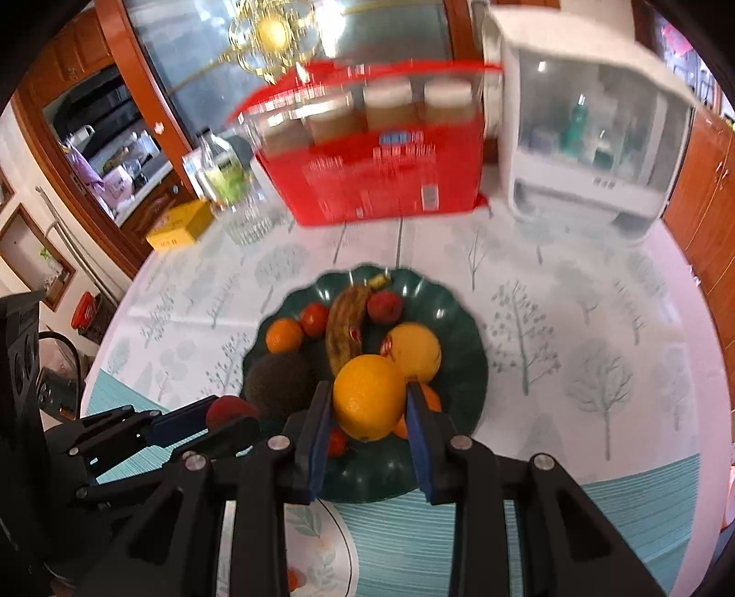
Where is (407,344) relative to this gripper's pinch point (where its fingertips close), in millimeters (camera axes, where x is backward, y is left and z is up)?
(-93, -30, 14)

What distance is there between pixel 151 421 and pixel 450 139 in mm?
368

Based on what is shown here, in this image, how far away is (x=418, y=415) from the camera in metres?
0.094

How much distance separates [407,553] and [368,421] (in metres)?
0.177

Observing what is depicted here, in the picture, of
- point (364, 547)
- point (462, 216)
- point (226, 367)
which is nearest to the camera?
point (364, 547)

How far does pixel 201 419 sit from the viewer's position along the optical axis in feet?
0.464

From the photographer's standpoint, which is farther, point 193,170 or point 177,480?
point 193,170

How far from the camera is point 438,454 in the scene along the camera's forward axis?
75 millimetres

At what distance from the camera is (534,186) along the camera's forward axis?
275mm

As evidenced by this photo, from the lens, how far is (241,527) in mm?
45

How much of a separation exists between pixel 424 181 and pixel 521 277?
0.546ft

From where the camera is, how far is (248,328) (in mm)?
338

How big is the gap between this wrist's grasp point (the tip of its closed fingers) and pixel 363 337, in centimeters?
15.7

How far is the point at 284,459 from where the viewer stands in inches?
2.86

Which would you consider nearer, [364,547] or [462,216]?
[364,547]

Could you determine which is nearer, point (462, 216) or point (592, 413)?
point (592, 413)

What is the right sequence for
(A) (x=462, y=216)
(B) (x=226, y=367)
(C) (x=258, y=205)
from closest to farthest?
(B) (x=226, y=367) < (A) (x=462, y=216) < (C) (x=258, y=205)

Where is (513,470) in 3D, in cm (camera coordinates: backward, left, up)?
(-6.8, -4.4, -4.7)

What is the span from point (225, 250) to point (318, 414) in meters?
0.456

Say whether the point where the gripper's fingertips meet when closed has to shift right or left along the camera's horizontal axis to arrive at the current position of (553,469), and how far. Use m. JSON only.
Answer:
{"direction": "right", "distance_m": 0.053}

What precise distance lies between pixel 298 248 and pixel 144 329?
0.331 metres

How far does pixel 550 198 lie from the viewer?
0.292m

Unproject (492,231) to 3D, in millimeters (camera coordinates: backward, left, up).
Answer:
(-340, -167, 114)

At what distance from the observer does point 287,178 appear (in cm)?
32.2

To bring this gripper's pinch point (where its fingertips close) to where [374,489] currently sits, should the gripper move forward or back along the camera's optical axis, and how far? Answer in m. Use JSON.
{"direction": "forward", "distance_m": 0.065}

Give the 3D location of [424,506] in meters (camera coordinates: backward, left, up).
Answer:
(-0.194, -0.048, -0.161)

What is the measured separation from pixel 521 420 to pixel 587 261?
23.5cm
